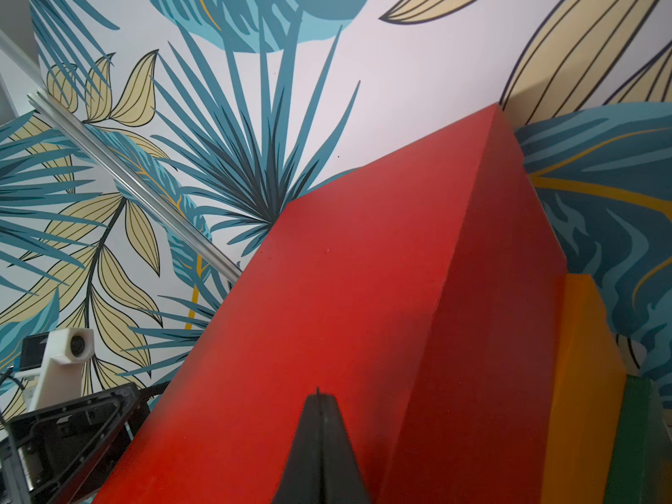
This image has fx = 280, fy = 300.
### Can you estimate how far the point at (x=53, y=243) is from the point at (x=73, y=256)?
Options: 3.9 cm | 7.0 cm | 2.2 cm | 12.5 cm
3.9 cm

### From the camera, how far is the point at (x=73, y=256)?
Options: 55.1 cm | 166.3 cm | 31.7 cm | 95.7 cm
55.1 cm

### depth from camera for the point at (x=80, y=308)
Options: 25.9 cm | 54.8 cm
54.8 cm

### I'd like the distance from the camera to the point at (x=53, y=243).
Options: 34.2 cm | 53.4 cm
53.4 cm

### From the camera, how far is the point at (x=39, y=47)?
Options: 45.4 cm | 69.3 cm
45.4 cm

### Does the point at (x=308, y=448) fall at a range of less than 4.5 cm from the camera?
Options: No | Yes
No

